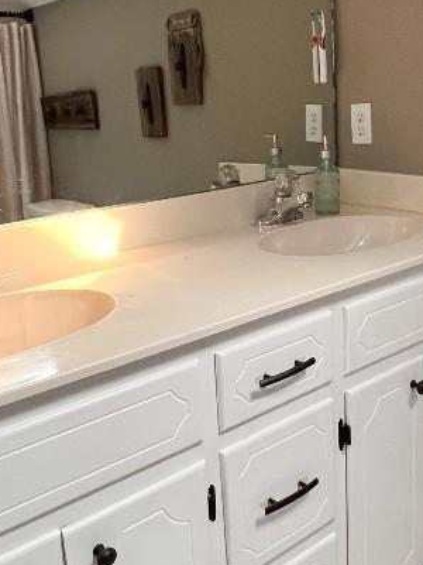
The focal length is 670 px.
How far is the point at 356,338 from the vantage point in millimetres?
1350

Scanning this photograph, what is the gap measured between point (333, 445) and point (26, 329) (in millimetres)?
650

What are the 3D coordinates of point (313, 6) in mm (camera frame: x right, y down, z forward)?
(294, -793, 1862)

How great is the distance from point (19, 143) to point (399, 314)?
2.89 ft

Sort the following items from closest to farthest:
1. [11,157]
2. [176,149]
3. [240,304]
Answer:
[240,304], [11,157], [176,149]

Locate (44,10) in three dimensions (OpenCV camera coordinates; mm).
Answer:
(-352, -572, 1387)

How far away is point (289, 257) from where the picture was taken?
146 cm

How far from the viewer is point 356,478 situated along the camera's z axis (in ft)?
4.70

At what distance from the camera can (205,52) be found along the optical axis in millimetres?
1695

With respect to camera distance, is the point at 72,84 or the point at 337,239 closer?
the point at 72,84

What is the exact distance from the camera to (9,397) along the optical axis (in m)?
0.89

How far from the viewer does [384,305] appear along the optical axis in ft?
4.53

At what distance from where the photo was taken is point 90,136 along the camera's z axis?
4.96 feet

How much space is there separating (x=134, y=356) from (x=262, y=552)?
53cm

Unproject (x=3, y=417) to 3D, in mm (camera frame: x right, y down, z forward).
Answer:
(-275, 177, 916)

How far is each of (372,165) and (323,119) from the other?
0.67ft

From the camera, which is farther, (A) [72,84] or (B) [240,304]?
(A) [72,84]

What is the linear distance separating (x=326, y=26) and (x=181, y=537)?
1.42 metres

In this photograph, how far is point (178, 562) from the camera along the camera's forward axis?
1151 mm

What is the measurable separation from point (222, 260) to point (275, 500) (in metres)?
0.50

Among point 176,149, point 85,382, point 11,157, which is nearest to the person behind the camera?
point 85,382

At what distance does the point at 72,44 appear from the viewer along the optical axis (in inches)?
56.7

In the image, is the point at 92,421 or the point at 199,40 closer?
the point at 92,421
